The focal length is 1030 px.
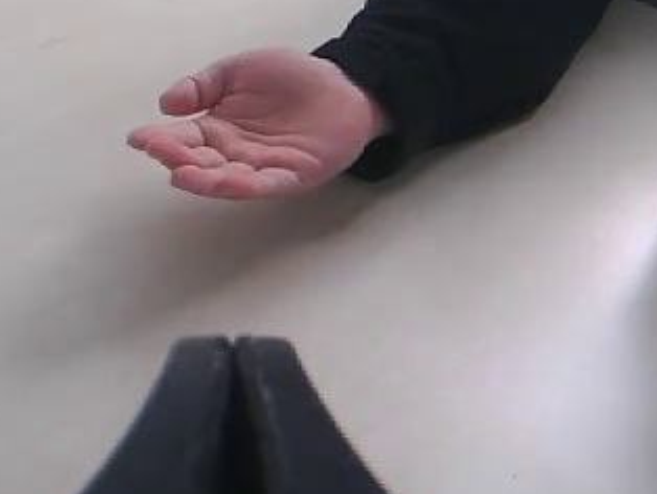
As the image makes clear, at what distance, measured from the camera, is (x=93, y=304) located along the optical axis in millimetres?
534

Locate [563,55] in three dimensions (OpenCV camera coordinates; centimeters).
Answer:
(17.2, -14.1, 76.8)

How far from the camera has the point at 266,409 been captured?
0.099m

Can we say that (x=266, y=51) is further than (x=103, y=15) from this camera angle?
No

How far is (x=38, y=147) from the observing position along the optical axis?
24.73 inches

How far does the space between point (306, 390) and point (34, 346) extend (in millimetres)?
429

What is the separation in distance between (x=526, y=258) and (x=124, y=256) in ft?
0.771

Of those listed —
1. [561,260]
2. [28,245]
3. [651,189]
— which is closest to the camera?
[28,245]

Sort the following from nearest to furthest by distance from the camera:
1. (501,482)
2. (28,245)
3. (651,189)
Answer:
1. (501,482)
2. (28,245)
3. (651,189)

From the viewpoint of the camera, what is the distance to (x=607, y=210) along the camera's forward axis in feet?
2.209

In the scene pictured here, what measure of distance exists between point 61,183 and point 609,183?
35.5cm

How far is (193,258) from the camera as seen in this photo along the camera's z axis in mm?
573

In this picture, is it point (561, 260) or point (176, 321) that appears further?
point (561, 260)

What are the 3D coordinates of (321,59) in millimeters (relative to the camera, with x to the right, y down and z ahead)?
(-4, -111, 607)

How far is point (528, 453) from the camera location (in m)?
0.509

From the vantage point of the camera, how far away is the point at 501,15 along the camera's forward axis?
712 millimetres

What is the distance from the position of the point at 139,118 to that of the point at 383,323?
228 mm

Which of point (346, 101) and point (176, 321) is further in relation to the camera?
point (346, 101)

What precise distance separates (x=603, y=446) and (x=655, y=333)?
0.314 feet

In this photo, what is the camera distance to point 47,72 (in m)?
0.696

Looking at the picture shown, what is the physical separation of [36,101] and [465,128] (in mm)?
289

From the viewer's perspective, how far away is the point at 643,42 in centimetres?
86.7

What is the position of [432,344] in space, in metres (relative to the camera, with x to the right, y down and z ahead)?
(0.053, 0.050, 0.555)
